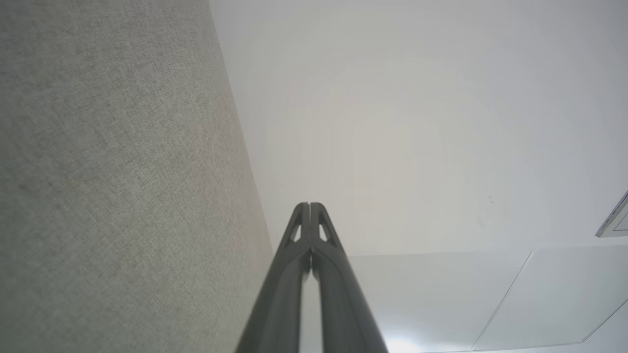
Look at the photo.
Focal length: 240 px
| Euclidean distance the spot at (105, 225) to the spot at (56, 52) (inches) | 3.8 |
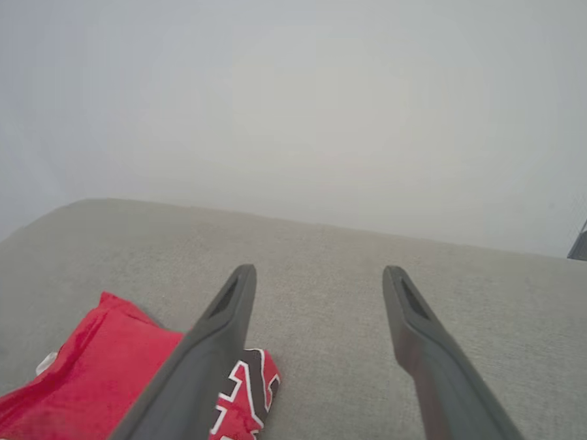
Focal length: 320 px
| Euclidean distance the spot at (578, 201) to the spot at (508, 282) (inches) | 11.8 |
